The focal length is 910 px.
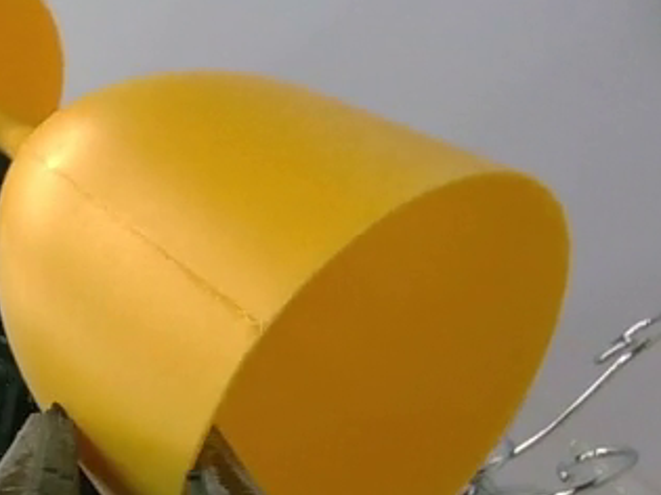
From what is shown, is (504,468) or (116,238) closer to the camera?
(116,238)

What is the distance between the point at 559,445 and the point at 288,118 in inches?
26.77

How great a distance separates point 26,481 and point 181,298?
3.5 cm

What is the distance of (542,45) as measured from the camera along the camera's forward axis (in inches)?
29.99

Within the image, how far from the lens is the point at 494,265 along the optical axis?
6.73 inches

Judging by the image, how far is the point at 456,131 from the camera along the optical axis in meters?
0.755

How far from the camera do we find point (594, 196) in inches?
30.32

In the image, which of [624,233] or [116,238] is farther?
[624,233]

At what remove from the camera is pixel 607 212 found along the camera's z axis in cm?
77.2

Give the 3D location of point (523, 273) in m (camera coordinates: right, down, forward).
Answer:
(0.033, 0.005, 0.172)

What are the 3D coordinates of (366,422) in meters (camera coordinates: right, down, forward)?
(0.006, 0.034, 0.179)

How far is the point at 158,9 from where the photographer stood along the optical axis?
722mm

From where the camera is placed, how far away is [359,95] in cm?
74.5

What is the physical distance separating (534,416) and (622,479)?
0.296 feet

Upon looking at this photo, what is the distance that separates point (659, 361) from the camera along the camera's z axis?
2.567 ft

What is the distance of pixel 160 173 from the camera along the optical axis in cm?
14.1

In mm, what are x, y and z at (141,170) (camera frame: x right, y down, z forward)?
(-30, -12, 143)

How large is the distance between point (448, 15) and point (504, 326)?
1.999ft

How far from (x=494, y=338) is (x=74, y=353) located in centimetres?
8.0

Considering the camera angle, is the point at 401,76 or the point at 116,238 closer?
the point at 116,238

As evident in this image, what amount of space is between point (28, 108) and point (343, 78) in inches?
19.57
